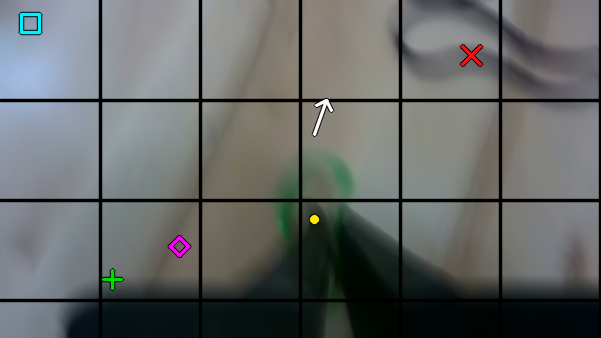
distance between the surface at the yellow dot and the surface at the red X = 9.2 centimeters
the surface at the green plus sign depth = 10.3 centimeters
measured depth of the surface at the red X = 12.0 centimeters
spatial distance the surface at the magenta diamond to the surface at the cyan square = 10.5 centimeters
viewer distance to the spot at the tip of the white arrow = 11.6 centimeters
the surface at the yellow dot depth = 9.8 centimeters
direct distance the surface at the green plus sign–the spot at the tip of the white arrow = 9.9 centimeters
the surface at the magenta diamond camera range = 10.5 centimeters
